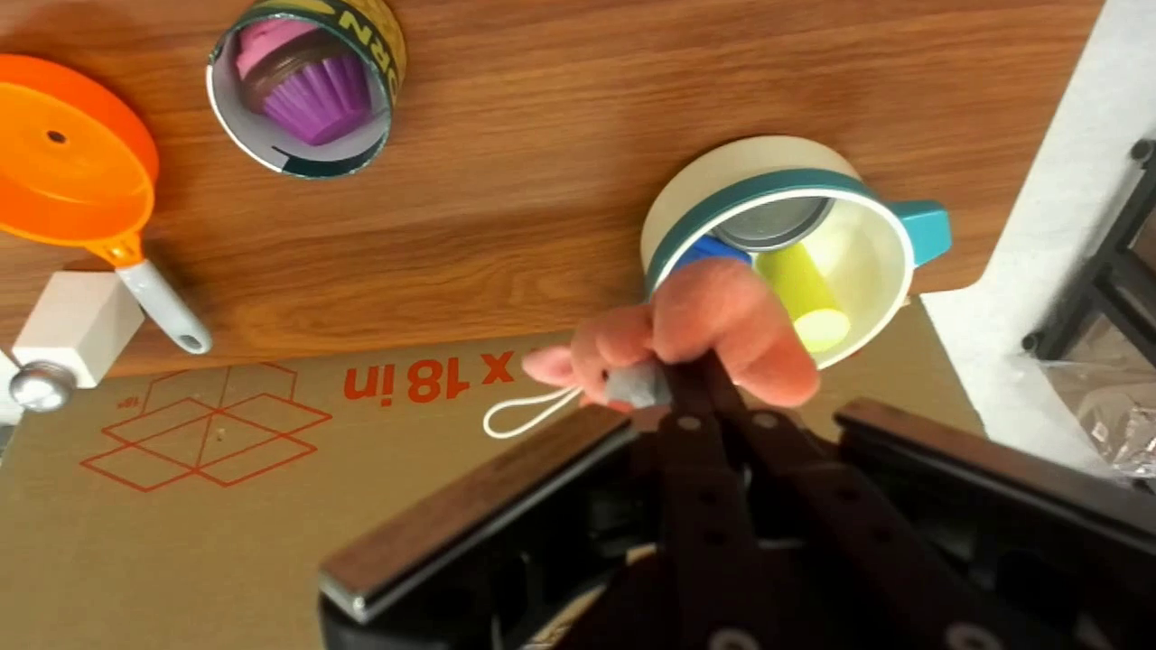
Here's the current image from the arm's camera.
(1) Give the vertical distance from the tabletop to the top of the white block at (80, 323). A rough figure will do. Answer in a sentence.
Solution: The top of the white block at (80, 323) is 6cm above the tabletop.
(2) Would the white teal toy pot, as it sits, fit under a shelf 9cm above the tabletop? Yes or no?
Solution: yes
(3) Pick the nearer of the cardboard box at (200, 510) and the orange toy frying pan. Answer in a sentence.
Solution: The cardboard box at (200, 510) and the orange toy frying pan differ in depth, and the closer of them is the orange toy frying pan.
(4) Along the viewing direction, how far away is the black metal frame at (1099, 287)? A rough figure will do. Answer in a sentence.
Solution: The picture puts the black metal frame at (1099, 287) at a depth of 127cm.
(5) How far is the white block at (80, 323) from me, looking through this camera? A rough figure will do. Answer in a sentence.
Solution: The white block at (80, 323) has a depth from the camera of 33cm.
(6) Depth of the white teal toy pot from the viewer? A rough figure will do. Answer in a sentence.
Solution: Looking through the camera, the white teal toy pot is about 34cm away.
